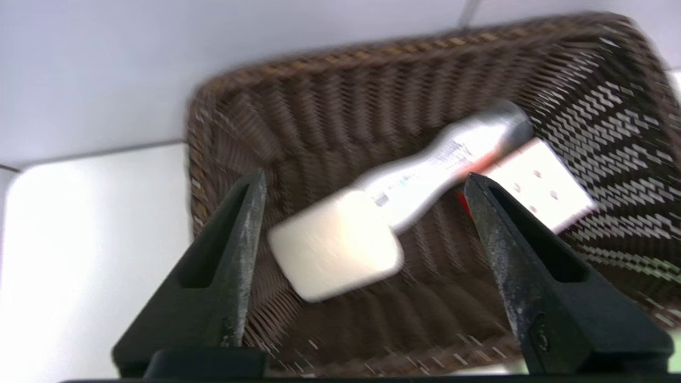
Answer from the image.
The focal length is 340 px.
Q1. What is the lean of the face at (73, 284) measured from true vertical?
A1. 90°

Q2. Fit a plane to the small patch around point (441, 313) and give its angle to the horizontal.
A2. 68°

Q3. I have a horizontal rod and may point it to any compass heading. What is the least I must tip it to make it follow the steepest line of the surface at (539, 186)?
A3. 6°

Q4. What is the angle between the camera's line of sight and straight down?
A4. 14°

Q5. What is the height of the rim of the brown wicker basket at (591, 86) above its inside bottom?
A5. 4.1 inches

